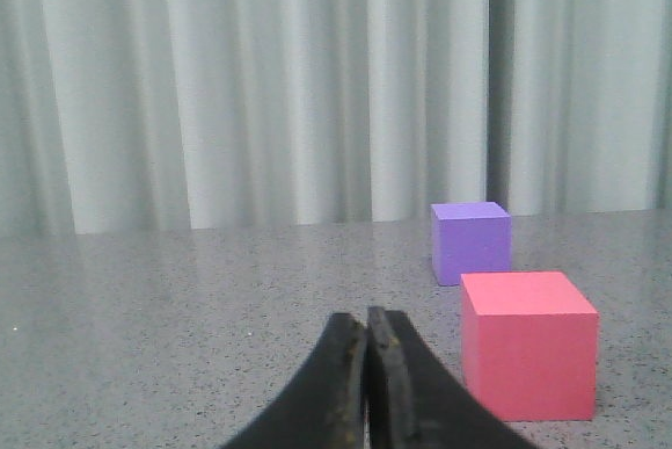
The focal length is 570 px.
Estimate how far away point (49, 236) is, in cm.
72.9
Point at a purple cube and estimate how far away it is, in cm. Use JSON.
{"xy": [470, 233], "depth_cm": 48.2}
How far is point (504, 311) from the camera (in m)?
0.29
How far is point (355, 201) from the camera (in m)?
0.75
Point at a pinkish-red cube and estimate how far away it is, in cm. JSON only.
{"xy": [530, 326], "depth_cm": 28.7}
